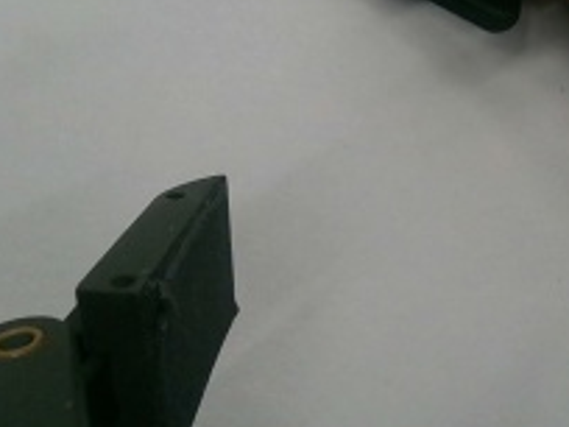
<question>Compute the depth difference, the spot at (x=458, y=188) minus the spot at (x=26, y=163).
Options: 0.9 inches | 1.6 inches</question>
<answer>1.6 inches</answer>
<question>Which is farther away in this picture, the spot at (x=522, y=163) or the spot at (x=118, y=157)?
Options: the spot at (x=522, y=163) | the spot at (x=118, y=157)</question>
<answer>the spot at (x=522, y=163)</answer>
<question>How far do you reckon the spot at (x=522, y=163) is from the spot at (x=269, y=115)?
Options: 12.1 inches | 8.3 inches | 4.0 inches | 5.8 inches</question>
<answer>4.0 inches</answer>
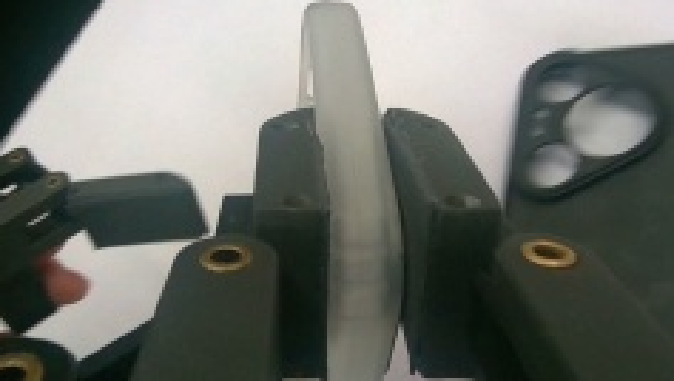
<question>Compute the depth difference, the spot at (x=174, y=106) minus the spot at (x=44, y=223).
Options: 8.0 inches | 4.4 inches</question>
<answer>8.0 inches</answer>
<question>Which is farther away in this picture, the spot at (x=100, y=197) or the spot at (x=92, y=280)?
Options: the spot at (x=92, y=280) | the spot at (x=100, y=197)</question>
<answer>the spot at (x=92, y=280)</answer>
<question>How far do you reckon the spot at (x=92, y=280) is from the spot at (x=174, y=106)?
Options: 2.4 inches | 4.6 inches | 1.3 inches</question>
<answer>4.6 inches</answer>
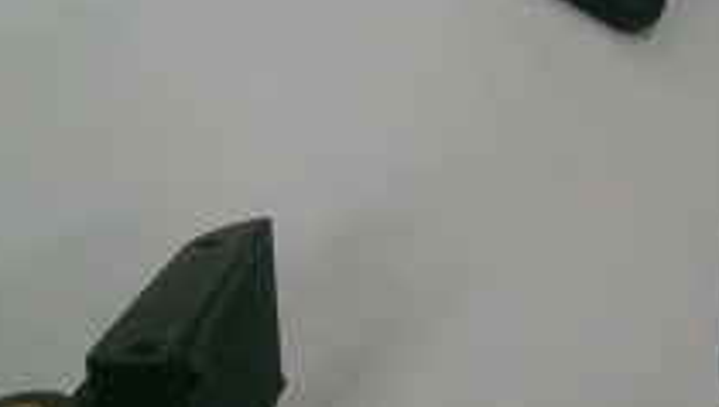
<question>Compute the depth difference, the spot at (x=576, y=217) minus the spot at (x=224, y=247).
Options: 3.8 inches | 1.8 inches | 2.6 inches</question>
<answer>3.8 inches</answer>
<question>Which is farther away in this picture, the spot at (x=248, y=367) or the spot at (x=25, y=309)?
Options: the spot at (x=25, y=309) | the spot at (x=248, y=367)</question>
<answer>the spot at (x=25, y=309)</answer>
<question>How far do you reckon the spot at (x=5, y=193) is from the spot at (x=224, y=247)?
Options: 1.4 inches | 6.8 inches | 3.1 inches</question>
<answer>3.1 inches</answer>
